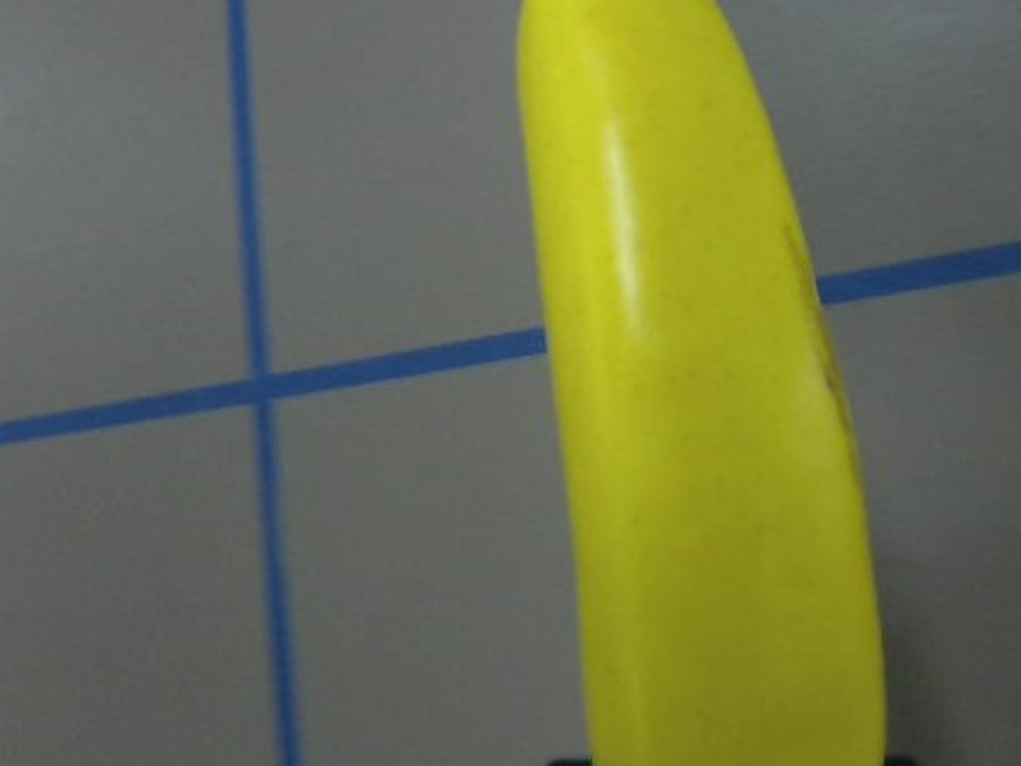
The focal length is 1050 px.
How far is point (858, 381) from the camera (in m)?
0.360
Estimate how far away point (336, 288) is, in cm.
43.4
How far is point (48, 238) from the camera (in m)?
0.489
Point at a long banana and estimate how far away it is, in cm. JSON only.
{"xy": [725, 589], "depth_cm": 12.1}
